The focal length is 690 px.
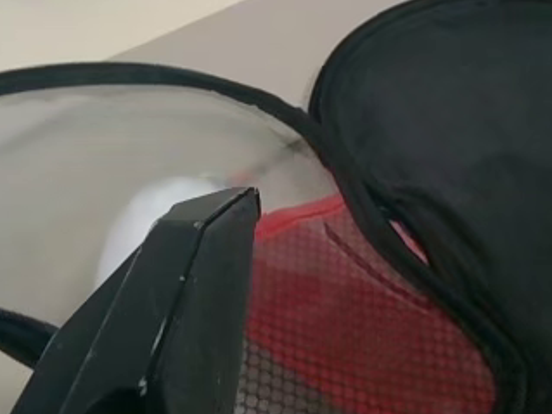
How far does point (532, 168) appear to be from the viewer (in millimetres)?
285

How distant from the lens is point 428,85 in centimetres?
34.2

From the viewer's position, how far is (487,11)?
1.233ft

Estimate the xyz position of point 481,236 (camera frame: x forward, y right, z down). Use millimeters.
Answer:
(259, 80, 12)

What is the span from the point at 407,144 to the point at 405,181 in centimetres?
2.7

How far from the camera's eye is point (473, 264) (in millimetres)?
244

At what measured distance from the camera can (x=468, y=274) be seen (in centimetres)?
23.7

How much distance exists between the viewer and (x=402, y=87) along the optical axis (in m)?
0.34

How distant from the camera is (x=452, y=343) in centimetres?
21.2

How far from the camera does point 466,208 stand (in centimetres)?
27.3

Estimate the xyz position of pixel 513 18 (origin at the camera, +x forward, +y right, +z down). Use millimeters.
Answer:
(367, 134, -107)

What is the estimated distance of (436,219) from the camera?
26.7 centimetres

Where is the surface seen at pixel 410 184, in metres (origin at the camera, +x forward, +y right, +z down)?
(0.287, 0.058, -0.009)
